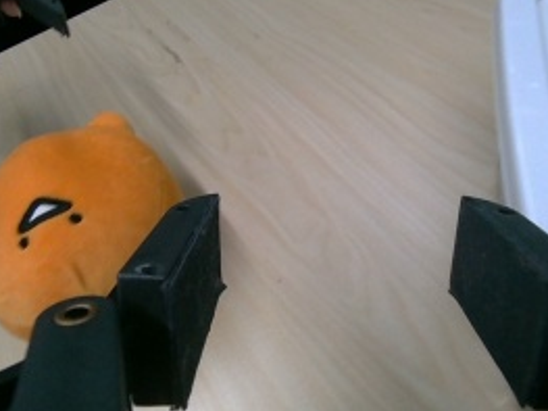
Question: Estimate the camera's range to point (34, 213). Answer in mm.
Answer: 232mm

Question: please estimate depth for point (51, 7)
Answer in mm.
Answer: 304mm

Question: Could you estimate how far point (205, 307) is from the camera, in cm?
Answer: 8.8cm

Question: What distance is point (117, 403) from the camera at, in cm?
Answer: 5.1cm

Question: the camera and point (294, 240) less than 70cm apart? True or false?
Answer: true

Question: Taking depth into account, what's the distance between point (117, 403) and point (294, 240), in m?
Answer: 0.266m

